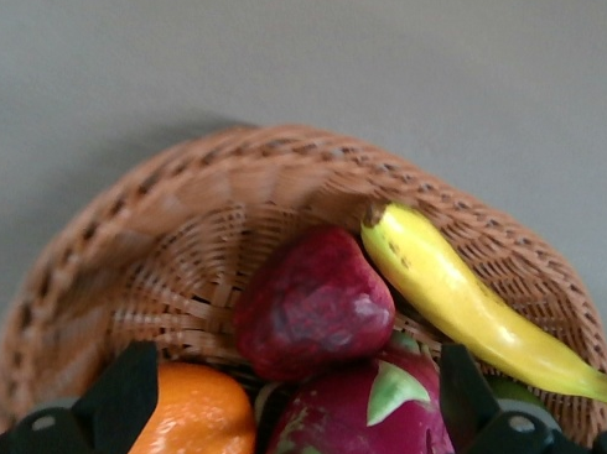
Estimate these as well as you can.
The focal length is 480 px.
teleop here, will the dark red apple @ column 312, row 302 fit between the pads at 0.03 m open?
Nope
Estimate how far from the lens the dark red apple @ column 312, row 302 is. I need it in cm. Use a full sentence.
The distance from the camera to the dark red apple @ column 312, row 302 is 21.9 cm.
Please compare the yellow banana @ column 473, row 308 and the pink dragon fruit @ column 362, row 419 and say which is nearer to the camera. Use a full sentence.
The nearer to the camera, of the yellow banana @ column 473, row 308 and the pink dragon fruit @ column 362, row 419, is the pink dragon fruit.
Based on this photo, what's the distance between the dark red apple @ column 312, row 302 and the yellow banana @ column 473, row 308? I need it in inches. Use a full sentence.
The Euclidean distance from the dark red apple @ column 312, row 302 to the yellow banana @ column 473, row 308 measures 3.7 in.
